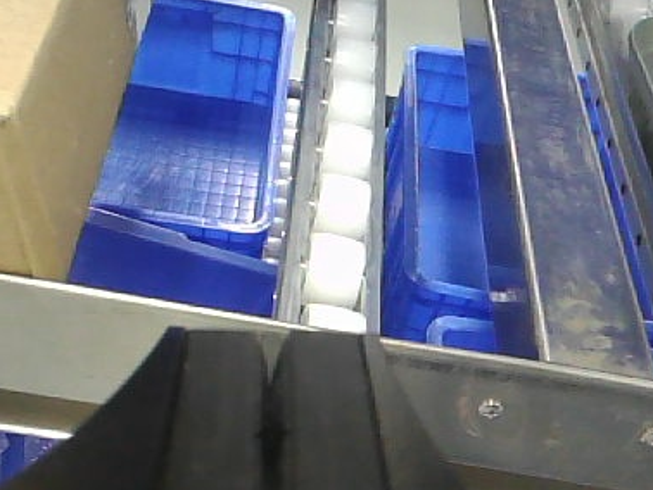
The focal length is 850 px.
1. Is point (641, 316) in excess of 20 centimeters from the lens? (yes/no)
yes
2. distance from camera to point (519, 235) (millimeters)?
344 millimeters
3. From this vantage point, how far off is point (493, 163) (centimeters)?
38.4 centimeters
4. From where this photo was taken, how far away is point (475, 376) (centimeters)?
29.6 centimeters
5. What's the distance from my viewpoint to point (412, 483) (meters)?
0.086 meters
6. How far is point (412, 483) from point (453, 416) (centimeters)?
22.7 centimeters
